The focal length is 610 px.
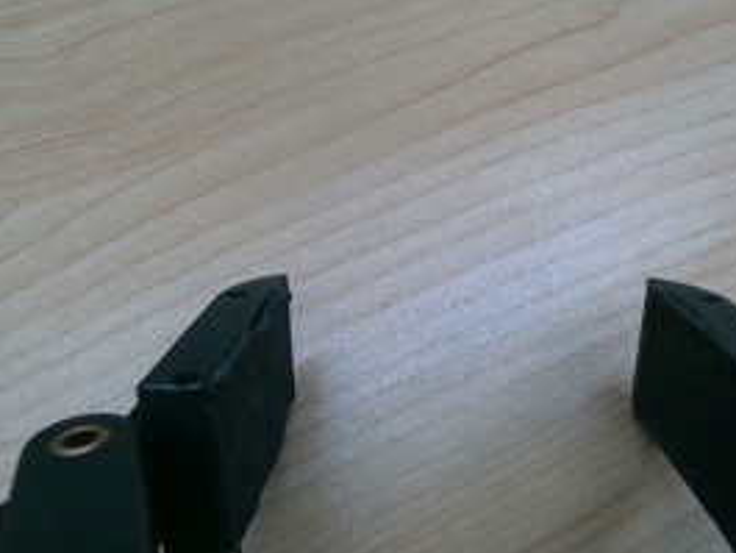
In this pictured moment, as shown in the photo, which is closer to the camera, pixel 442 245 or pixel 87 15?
pixel 442 245

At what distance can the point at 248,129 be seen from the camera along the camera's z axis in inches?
5.58

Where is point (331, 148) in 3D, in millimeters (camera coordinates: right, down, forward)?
(-8, -29, 138)

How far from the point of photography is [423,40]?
0.511ft

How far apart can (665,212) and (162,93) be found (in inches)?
4.70

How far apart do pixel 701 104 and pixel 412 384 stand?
10.0cm

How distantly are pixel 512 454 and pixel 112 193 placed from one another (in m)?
0.098

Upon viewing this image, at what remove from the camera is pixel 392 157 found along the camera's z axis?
13.6cm

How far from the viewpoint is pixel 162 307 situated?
0.118 meters

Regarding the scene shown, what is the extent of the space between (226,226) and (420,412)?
56 millimetres

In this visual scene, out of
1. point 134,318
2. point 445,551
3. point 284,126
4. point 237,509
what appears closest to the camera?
point 237,509

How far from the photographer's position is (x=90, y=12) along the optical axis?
0.167 meters

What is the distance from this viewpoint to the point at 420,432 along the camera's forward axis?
4.05 inches

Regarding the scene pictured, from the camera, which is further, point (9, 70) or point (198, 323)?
point (9, 70)

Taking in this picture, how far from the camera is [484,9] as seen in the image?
6.37 inches

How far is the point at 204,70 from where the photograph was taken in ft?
0.502

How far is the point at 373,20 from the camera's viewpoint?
0.528 feet

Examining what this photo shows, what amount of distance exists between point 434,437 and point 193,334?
0.046m

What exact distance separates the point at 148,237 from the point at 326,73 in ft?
0.196

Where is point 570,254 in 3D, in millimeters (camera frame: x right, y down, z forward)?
(41, -4, 120)

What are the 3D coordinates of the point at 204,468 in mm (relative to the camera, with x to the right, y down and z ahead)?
(-18, 21, 67)

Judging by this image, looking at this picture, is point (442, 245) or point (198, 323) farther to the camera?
point (442, 245)

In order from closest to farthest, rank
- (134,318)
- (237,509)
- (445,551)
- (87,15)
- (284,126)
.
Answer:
1. (237,509)
2. (445,551)
3. (134,318)
4. (284,126)
5. (87,15)
